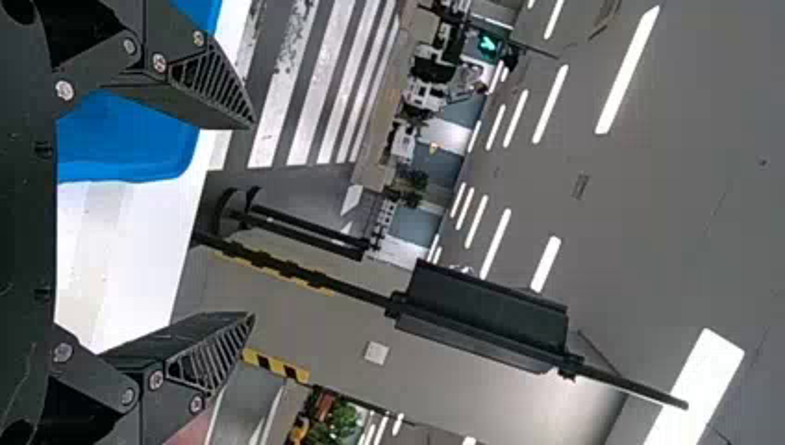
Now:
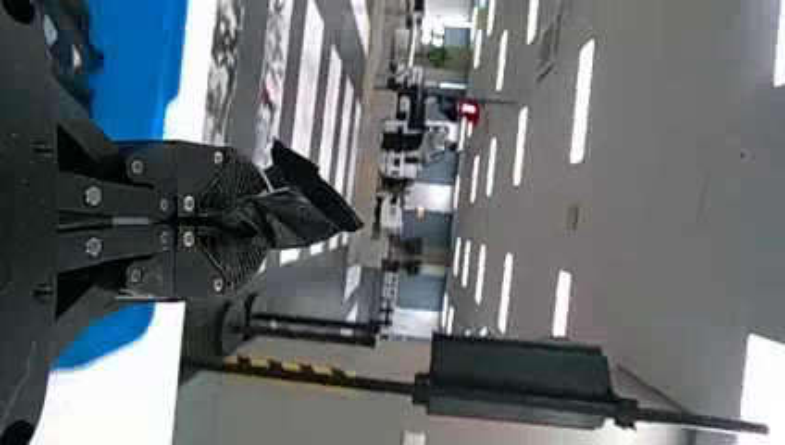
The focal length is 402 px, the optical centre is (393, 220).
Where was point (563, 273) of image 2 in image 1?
[554, 239]
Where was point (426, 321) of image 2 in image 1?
[413, 254]
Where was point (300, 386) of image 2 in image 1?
[285, 278]
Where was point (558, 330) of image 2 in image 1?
[534, 286]
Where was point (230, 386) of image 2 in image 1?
[221, 265]
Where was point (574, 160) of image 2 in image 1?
[600, 130]
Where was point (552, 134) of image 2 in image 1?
[586, 99]
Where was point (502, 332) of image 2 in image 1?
[482, 277]
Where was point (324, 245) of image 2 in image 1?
[332, 157]
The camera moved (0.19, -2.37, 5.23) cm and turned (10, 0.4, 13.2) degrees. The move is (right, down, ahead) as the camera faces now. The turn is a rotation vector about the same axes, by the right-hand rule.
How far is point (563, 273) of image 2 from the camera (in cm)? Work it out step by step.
Match in image 1: (554, 239)
Lens distortion: small
Corrected for the turn = (554, 239) rotated by (-10, -0.4, -13.2) degrees = (561, 272)
Shift in x = 561 − 563 = -2 px, too small to triangulate
Depth by eye ≈ 413.1 cm
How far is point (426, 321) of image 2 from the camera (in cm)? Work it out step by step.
Match in image 1: (413, 254)
Lens distortion: small
Corrected for the turn = (413, 254) rotated by (-10, -0.4, -13.2) degrees = (426, 320)
Shift in y = 320 − 321 = -1 px, too small to triangulate
Depth by eye ≈ 1226.9 cm
